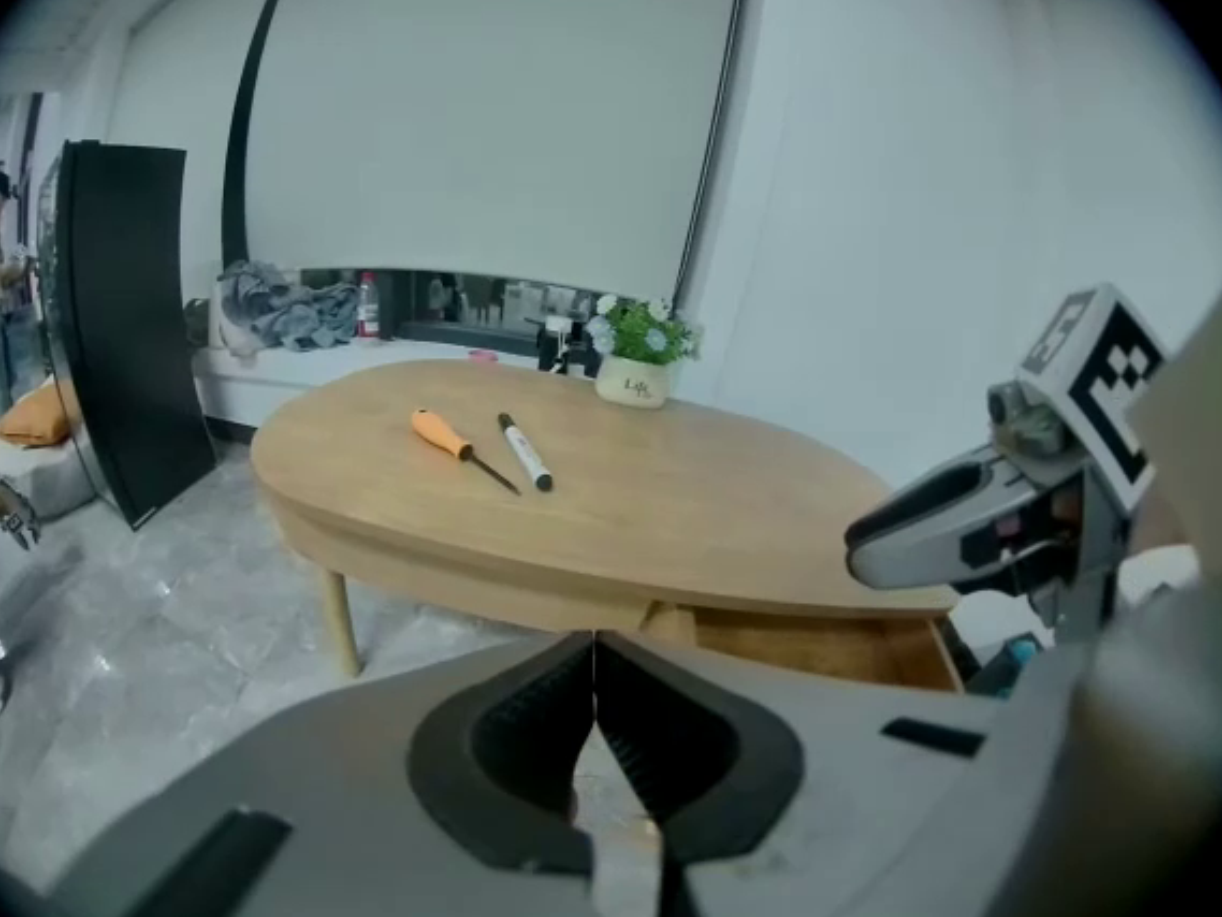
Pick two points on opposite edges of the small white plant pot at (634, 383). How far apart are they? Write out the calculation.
Real span ≈ 12.1 cm
Edge pixels: (598, 376), (668, 391)
Apparent span = sqrt((668 - 598)^2 + (391 - 376)^2) = 72 px
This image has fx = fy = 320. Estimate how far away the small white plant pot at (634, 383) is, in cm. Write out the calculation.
Distance = focal length * real span / apparent span = 320 * 12.1 / 72 = 53.8 cm
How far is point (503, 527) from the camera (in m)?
0.24
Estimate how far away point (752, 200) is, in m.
0.55
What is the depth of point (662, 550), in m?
0.25
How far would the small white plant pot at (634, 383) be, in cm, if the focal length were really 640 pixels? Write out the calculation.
Distance = focal length * real span / apparent span = 640 * 12.1 / 72 = 107.6 cm
